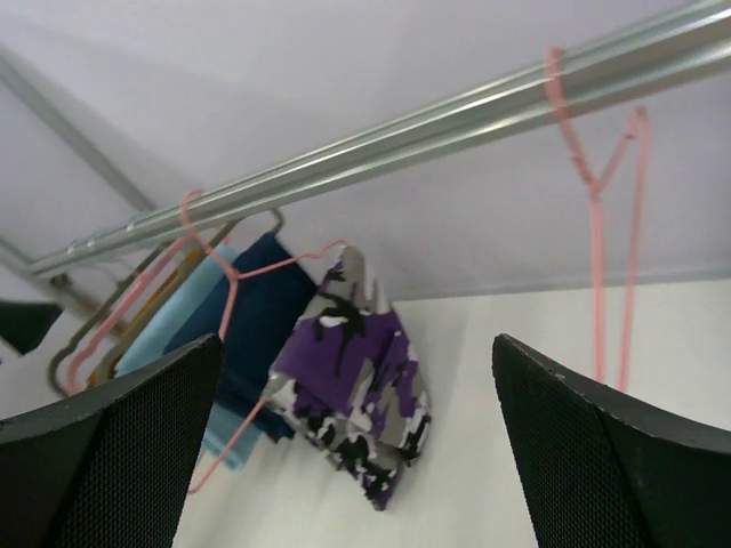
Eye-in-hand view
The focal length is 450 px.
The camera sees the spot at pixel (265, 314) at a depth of 62.4 centimetres.
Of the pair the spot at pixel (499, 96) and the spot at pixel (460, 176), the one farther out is the spot at pixel (460, 176).
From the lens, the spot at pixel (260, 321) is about 61.8 centimetres away.
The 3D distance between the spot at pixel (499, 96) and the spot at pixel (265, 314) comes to 44.8 centimetres.
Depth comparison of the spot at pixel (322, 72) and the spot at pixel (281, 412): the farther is the spot at pixel (322, 72).
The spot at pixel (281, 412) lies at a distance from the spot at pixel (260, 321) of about 13.9 centimetres.
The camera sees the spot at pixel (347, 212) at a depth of 86.5 centimetres.
